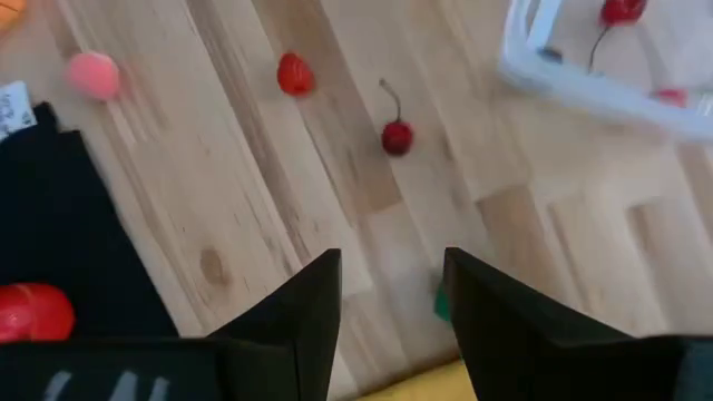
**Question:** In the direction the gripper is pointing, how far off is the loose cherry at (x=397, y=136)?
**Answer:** 14.3 centimetres

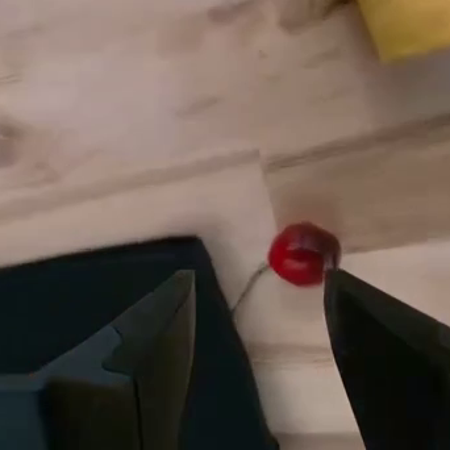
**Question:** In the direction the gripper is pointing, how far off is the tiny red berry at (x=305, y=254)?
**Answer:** 2.6 centimetres

